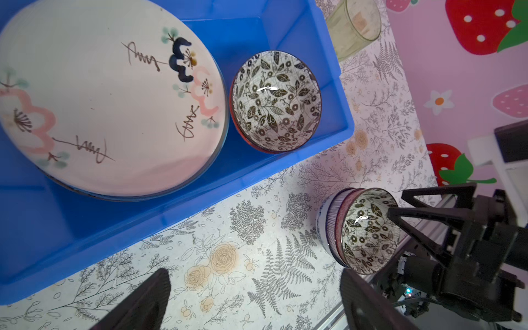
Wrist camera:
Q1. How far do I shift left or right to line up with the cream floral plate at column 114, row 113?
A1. Maybe 5.9 in to the left.

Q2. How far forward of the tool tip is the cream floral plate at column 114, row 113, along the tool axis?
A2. Close to 5.7 in.

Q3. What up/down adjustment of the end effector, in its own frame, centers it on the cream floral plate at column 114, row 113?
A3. Go 2.0 in up.

